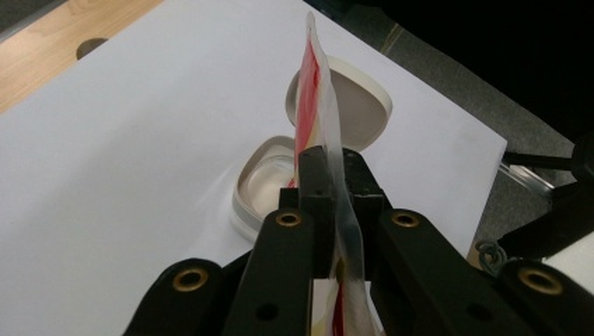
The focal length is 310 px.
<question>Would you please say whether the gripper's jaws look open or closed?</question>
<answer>Closed, gripping something thin</answer>
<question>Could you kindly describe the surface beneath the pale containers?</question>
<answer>A flat white surface</answer>
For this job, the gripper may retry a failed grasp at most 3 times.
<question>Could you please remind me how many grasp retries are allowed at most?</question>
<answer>3 retries</answer>
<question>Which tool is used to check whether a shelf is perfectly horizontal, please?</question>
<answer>A spirit level</answer>
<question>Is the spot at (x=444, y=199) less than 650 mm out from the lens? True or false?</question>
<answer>True</answer>
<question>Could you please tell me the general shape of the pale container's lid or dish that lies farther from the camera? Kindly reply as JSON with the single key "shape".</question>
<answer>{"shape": "rounded, with soft corners"}</answer>
